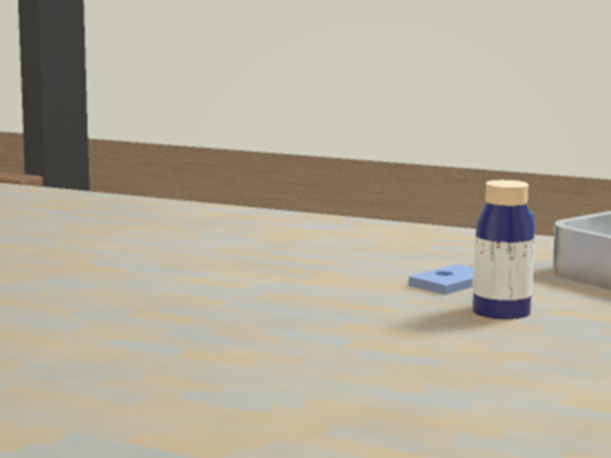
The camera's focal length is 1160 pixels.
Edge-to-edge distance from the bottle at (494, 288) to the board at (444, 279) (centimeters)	3.7
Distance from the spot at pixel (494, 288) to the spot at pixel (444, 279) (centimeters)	8.9
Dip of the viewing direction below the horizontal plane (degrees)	12
